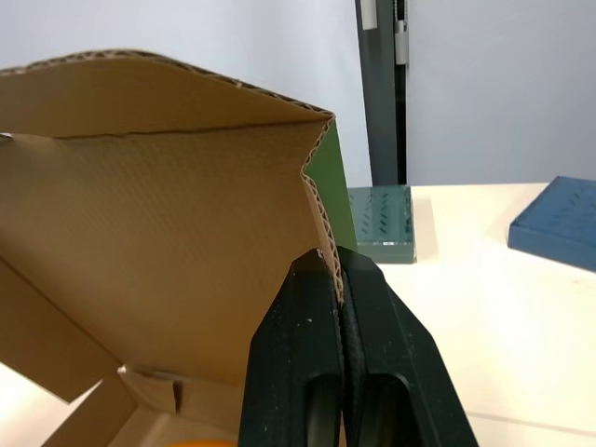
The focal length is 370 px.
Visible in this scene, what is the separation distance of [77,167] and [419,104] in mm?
748

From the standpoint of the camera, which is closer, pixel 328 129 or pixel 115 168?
pixel 328 129

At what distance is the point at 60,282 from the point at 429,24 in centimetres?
72.2

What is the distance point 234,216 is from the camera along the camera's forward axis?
0.422ft

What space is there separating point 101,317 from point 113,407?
0.097 m

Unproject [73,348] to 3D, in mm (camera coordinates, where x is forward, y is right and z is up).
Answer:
(267, -164, -91)

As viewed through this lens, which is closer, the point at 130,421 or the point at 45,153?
the point at 45,153

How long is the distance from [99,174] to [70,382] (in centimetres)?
19.9

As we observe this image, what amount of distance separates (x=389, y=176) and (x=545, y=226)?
47.1cm

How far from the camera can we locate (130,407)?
307 mm

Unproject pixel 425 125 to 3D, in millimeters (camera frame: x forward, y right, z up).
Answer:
(791, 278, 216)

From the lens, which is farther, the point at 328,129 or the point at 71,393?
the point at 71,393

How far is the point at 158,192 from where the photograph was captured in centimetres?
13.8

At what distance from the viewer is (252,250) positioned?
13.7 cm

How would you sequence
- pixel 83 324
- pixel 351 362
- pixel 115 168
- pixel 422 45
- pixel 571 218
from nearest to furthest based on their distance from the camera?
1. pixel 351 362
2. pixel 115 168
3. pixel 83 324
4. pixel 571 218
5. pixel 422 45

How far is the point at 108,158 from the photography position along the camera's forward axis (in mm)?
137

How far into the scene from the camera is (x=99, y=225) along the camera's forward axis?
0.549 feet

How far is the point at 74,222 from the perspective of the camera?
0.171m

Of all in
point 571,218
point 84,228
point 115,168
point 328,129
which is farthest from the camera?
point 571,218

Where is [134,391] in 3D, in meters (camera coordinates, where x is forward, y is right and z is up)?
(0.302, -0.135, -0.139)

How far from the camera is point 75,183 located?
15.4cm

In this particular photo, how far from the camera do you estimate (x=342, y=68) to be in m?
0.737

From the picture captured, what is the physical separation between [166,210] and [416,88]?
73.0cm
